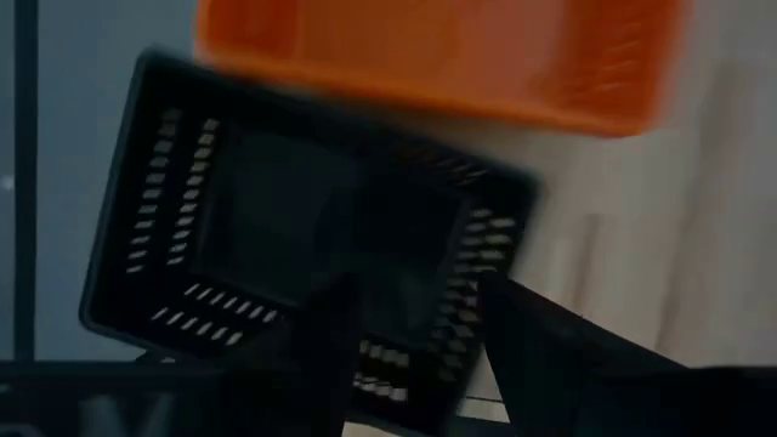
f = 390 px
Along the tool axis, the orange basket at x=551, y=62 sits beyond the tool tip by 9.4 cm.
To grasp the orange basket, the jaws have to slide right.
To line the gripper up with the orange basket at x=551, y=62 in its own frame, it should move 6.2 cm to the right and 6.3 cm up.
